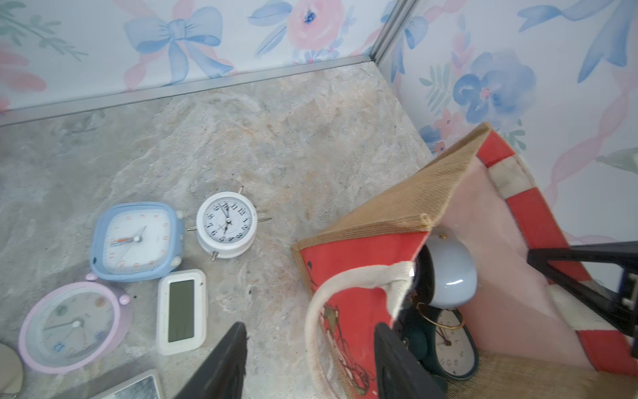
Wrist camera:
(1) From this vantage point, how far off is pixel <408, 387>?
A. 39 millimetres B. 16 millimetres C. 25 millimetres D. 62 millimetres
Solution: D
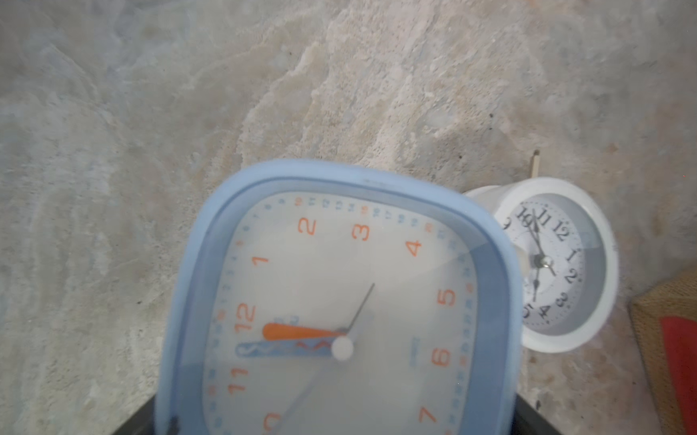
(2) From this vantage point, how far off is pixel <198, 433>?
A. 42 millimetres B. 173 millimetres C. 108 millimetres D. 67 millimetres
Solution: D
